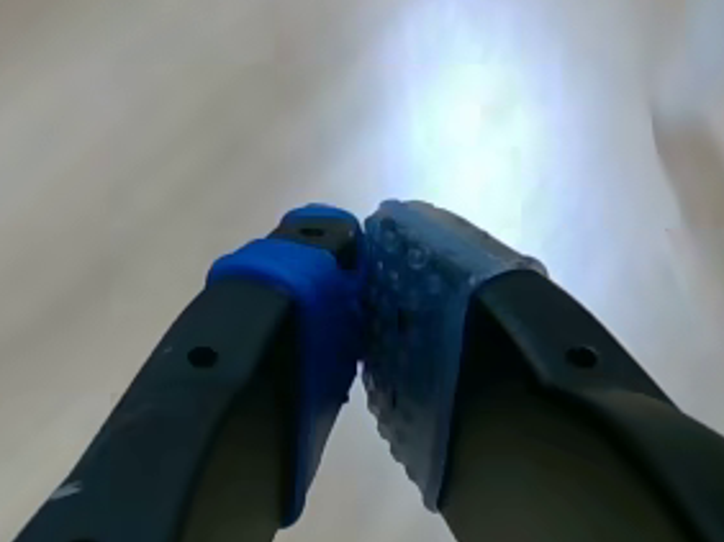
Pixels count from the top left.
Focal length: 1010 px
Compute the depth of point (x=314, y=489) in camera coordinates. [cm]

23.1 cm

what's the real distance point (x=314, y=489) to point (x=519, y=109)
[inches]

4.5 in

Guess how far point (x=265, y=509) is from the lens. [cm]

9.8 cm

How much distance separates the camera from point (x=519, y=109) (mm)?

272 mm

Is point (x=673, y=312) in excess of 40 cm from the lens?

No

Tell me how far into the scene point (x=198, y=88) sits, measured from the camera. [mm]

286 mm

